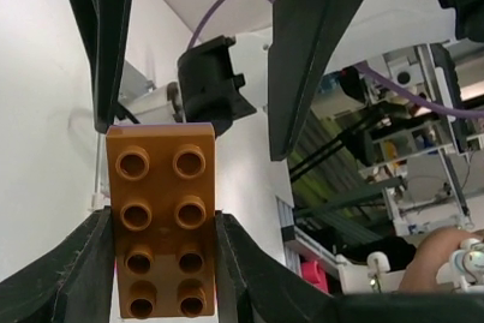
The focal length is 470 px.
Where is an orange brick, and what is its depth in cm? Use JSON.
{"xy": [163, 223], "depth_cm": 14.0}
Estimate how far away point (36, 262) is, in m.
0.101
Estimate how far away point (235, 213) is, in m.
0.750
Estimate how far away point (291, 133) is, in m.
0.175
